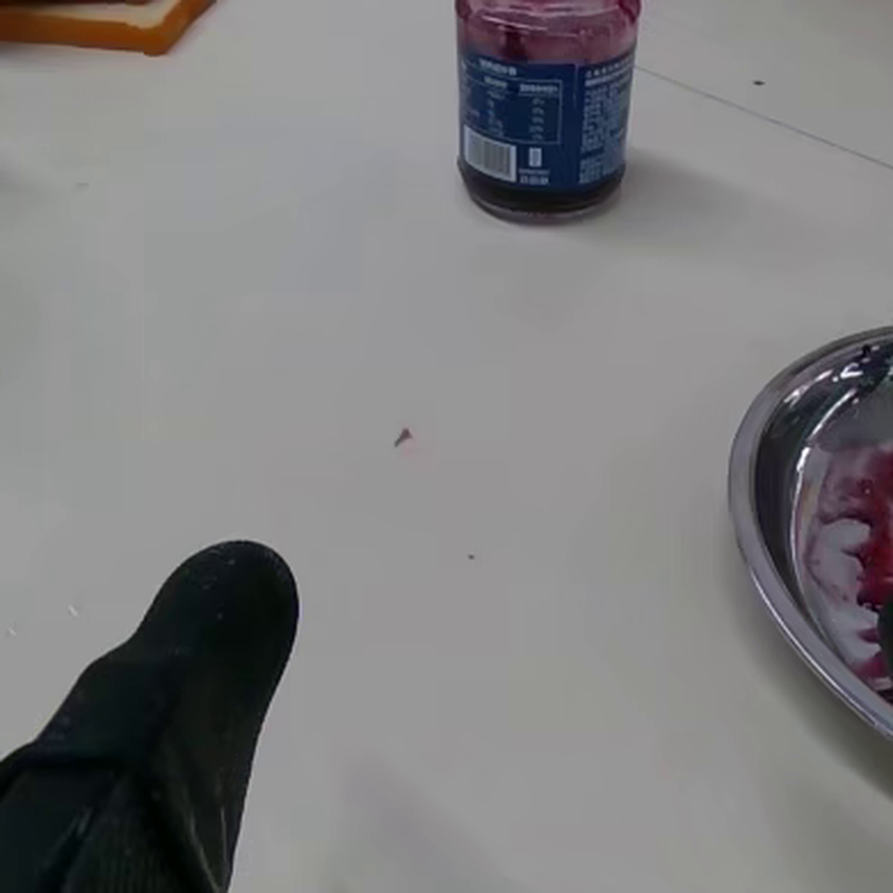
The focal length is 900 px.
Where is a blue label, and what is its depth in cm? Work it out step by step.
Position in the image: (542, 126)
Edges: (462, 121), (626, 121)
Size in the image = 626 - 462 = 164 px
Physical size ~ 5.3 cm
Distance from the camera = focal length * physical size / size in the image = 900 * 5.3 / 164 = 29.1 cm
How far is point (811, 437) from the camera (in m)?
0.215
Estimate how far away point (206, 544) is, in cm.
21.0
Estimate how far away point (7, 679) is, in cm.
18.7
